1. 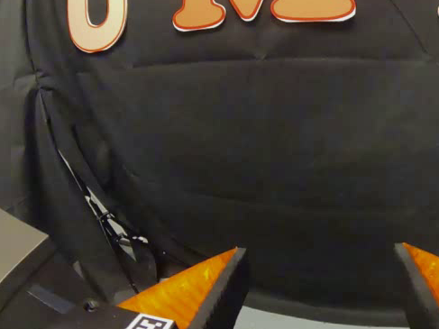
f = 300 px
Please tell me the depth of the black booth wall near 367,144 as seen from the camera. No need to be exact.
about 0.52 m
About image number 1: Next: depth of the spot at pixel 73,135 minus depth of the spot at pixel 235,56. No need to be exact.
about 0.48 m
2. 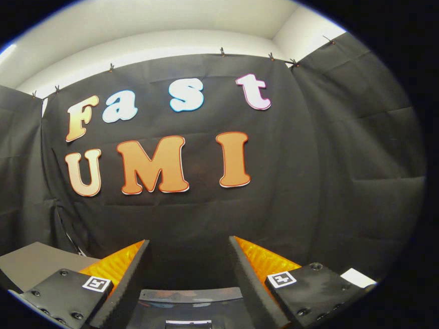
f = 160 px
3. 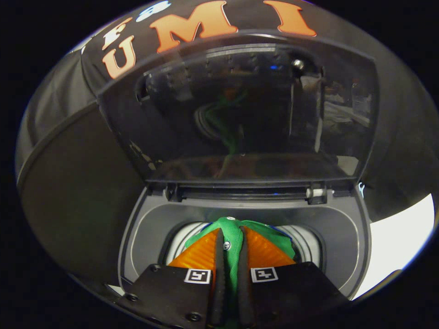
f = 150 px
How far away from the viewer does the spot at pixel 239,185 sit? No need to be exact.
about 0.21 m
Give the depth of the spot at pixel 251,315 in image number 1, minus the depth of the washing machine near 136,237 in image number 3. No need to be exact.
0.88 m
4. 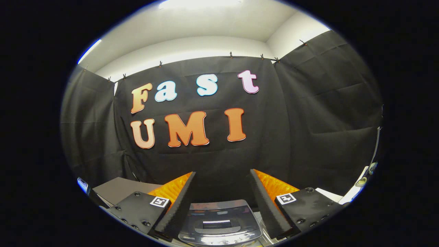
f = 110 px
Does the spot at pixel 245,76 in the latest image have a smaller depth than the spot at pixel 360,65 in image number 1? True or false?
false
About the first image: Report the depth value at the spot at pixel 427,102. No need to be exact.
about 0.43 m
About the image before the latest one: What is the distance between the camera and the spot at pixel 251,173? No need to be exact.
about 0.20 m
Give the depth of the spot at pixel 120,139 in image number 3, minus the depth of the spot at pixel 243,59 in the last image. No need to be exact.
-0.80 m
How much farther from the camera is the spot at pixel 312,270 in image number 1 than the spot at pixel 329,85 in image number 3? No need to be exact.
0.71 m
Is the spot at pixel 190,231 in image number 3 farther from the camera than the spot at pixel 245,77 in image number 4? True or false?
false
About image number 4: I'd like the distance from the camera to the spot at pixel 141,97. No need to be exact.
about 0.94 m
